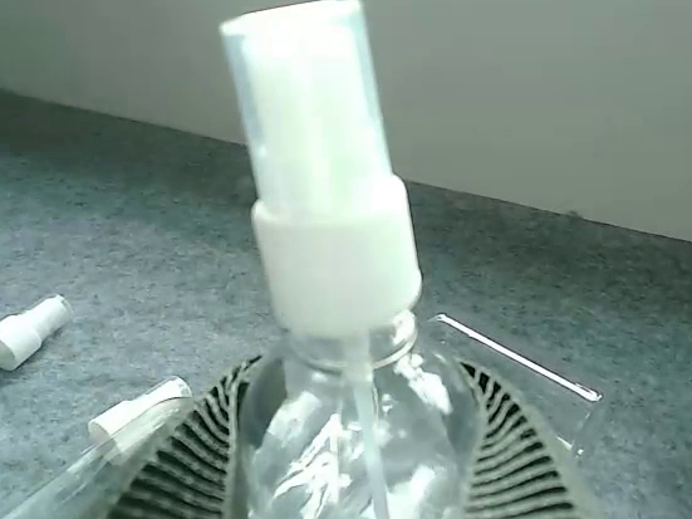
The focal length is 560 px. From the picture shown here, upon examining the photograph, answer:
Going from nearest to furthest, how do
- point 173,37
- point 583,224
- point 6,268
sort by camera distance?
point 6,268 < point 583,224 < point 173,37

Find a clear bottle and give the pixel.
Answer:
(327,460)

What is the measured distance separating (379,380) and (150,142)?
0.506 metres

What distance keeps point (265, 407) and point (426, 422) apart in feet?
0.090

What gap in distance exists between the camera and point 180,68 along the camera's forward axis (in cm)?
53.3

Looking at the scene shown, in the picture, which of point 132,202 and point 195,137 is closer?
point 132,202

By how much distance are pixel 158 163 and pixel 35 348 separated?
0.238m

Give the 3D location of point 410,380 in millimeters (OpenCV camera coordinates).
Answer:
(10, 18, 86)

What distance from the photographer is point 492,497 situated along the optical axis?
0.271 feet

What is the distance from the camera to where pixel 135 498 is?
0.080m

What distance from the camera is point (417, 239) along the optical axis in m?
0.412

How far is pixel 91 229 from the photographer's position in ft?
1.337

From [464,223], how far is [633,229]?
133 millimetres

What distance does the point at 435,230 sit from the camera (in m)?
0.423

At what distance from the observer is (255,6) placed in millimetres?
471

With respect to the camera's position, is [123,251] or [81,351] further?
[123,251]

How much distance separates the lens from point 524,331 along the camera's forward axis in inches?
12.98

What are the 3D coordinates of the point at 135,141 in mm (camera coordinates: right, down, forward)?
(-197, -110, 539)
